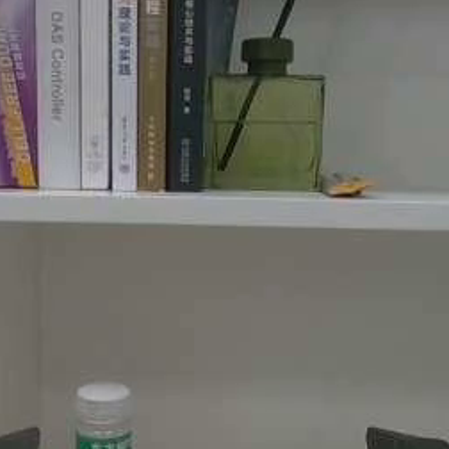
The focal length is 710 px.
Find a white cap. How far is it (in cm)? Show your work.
Location: (100, 403)
Edge pixels: (77, 403), (129, 403)
Size in pixels = 129 - 77 = 52 px
Actual size ~ 3.6 cm
Distance = focal length * actual size / size in pixels = 710 * 3.6 / 52 = 49.2 cm
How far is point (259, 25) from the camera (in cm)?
65.7
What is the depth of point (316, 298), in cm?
70.1
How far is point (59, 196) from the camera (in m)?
0.453
